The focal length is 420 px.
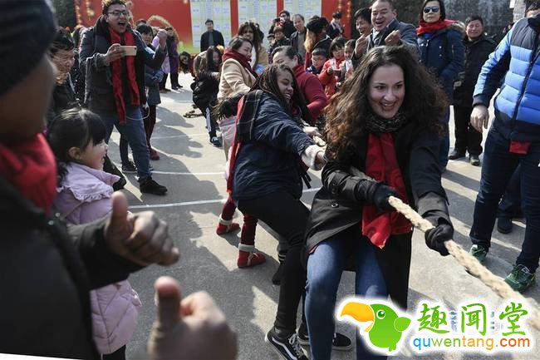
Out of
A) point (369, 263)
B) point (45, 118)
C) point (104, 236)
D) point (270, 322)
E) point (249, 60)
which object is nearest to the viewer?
point (45, 118)

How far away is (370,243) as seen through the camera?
2076 mm

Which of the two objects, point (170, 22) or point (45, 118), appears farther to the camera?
point (170, 22)

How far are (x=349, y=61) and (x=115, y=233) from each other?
4594 millimetres

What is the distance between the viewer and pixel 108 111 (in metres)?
4.23

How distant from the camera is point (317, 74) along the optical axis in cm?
620

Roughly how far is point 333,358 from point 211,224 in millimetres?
1902

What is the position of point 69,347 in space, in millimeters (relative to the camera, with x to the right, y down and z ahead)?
(-388, 323, 805)

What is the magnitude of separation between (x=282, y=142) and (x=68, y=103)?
1869 millimetres

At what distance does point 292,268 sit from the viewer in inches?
90.4

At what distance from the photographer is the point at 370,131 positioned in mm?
2174

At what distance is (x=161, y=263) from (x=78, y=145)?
1.30m

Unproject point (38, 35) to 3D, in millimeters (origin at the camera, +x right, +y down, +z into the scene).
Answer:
(-409, -256, 737)

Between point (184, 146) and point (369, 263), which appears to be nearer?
point (369, 263)

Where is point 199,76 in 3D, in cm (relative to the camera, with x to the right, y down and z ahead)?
(-100, -147, 596)

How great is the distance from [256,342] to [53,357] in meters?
1.80

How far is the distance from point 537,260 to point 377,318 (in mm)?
1539

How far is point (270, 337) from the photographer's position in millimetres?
2305

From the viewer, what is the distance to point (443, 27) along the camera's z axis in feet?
14.4

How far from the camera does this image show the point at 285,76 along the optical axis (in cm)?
284

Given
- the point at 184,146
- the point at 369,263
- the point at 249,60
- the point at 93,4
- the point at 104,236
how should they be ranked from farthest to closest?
the point at 93,4
the point at 184,146
the point at 249,60
the point at 369,263
the point at 104,236

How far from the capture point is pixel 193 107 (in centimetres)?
887

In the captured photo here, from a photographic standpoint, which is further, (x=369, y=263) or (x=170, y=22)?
(x=170, y=22)
